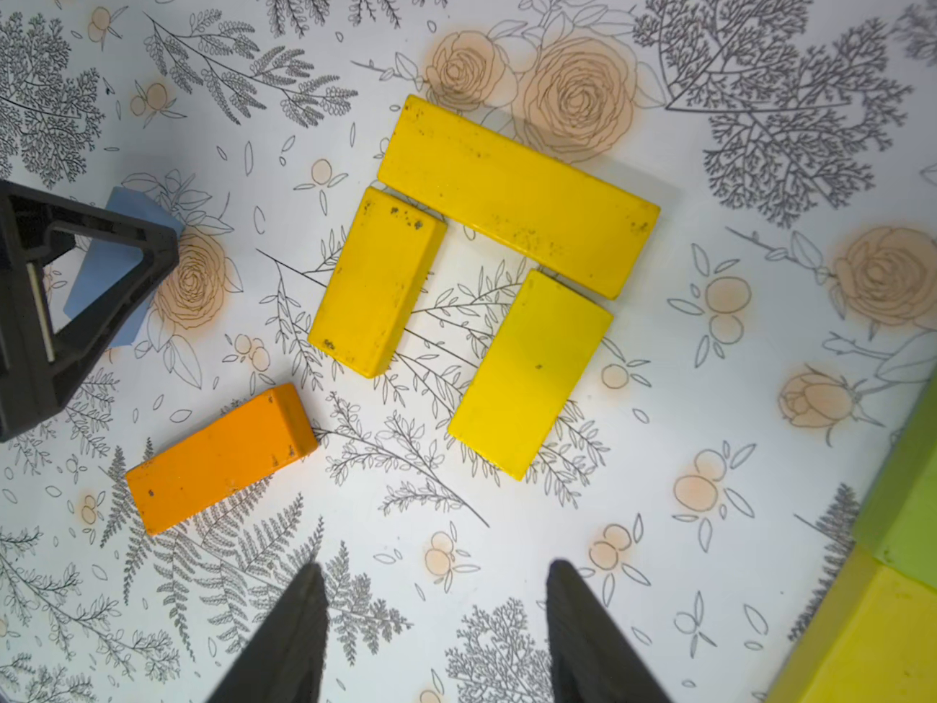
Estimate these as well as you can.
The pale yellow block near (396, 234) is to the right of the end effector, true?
no
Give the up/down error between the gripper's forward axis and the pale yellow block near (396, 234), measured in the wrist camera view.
3 centimetres up
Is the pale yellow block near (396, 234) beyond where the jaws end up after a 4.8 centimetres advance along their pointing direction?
yes
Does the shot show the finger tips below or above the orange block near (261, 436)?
below
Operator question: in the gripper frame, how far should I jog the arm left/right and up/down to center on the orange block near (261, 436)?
7 centimetres left, 4 centimetres down
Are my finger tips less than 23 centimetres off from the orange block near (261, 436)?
yes
